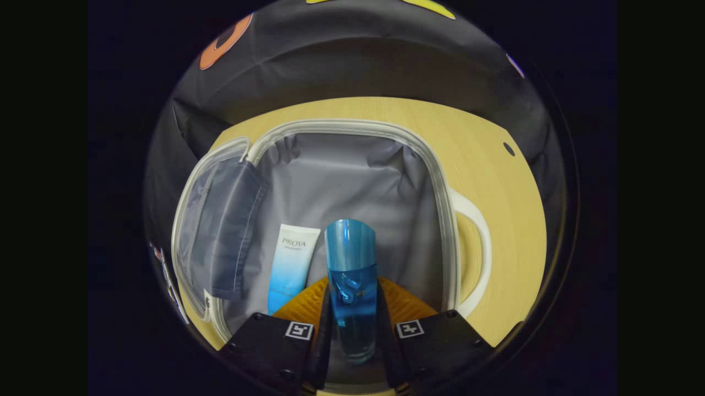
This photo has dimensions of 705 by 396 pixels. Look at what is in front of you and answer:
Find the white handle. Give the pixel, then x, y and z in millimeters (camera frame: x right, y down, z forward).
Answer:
(478,259), at (179, 71, 198)

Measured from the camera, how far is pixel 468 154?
282 millimetres

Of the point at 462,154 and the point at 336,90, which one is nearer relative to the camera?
the point at 462,154

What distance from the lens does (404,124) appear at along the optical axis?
326 mm

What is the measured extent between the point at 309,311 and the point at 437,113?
499mm

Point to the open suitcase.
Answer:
(352, 129)

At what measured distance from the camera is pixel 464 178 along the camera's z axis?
257 millimetres

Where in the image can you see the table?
(513, 220)

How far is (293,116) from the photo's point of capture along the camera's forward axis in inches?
15.31

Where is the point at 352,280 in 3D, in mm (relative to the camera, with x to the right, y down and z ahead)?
(1, 49, 111)

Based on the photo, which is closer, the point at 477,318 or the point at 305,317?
the point at 305,317

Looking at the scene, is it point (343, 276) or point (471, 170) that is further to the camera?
point (471, 170)

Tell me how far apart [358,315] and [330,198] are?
0.154 m

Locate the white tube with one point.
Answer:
[290,264]

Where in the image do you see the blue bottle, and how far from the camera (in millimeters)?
(351, 274), 112 millimeters

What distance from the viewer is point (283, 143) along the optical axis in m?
0.196

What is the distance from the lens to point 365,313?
104 millimetres

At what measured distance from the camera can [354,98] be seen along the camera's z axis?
1.335 feet

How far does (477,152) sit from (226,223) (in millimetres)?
439

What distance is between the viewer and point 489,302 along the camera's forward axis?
0.164 m

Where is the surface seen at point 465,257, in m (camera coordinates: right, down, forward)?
(0.155, 0.066, 0.202)

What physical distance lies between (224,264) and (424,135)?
0.404m
